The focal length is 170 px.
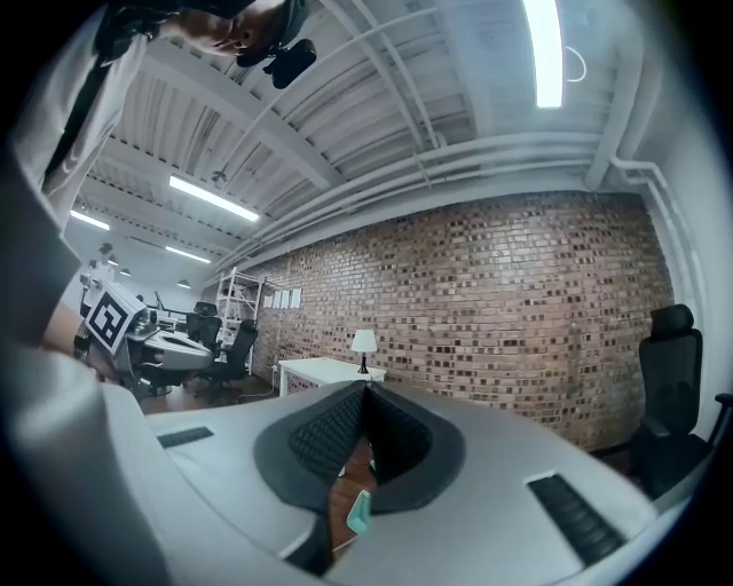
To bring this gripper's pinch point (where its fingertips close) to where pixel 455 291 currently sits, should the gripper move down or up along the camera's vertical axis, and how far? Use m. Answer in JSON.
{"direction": "up", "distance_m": 0.064}

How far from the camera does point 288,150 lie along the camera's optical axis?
3.974 feet

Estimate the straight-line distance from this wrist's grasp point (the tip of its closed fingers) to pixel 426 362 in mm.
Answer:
1414

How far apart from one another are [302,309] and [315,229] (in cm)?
120.7

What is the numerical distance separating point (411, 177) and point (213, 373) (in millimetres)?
2893

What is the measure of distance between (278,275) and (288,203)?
1196 mm

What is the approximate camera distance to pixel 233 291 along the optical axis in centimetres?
291.9

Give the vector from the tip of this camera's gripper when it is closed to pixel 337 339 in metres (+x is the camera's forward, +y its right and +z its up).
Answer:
(1.726, -0.310, -0.457)

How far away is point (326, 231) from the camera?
2.303 m

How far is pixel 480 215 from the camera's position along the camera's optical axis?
51.60 inches

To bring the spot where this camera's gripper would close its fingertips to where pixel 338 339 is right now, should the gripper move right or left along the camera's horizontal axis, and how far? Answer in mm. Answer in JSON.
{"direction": "left", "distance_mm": 297}

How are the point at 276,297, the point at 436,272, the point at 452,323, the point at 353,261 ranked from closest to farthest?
the point at 452,323, the point at 436,272, the point at 353,261, the point at 276,297

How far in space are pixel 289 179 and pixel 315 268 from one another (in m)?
1.227

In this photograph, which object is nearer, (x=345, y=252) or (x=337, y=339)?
(x=337, y=339)

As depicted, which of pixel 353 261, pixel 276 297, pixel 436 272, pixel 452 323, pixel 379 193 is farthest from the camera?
pixel 276 297

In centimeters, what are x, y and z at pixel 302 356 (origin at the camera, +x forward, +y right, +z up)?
(205.8, -80.9, -81.6)

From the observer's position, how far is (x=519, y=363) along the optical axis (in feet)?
3.129

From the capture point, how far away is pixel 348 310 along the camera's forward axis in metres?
1.837

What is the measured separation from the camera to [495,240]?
1216 mm

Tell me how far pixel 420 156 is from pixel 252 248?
11.084ft

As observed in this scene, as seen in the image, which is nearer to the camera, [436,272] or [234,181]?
[436,272]

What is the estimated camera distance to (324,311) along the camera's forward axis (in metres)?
2.013

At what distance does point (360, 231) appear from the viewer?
78.69 inches

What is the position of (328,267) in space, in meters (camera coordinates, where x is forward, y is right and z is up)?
(2.152, -0.486, 0.324)

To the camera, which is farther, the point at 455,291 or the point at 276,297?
the point at 276,297

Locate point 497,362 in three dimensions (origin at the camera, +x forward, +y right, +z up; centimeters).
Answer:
(104.3, 96.6, -51.3)

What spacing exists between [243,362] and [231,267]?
3880mm
